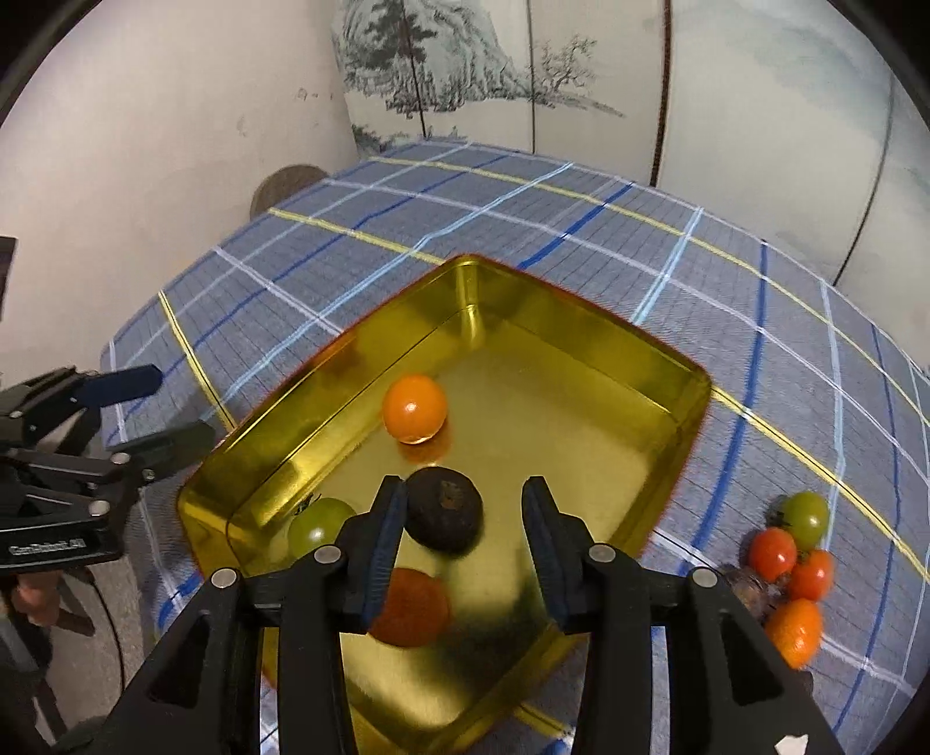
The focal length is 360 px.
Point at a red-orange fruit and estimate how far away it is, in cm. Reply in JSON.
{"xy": [413, 607], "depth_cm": 12.3}
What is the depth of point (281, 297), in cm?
30.2
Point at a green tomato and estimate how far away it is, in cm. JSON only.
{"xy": [317, 529], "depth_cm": 14.1}
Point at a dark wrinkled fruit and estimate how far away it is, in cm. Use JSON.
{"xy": [445, 517], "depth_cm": 14.7}
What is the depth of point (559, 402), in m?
0.205
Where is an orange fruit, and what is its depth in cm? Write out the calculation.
Pixel: (414, 408)
Opposite edges: (411, 374), (418, 444)
Size in pixels = √((418 − 411)² + (444 − 374)²) = 70 px
Real size ≈ 3.7 cm
Distance from the camera = focal length × real size ÷ size in pixels = 360 × 3.7 ÷ 70 = 19.0 cm
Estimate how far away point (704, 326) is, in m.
0.234
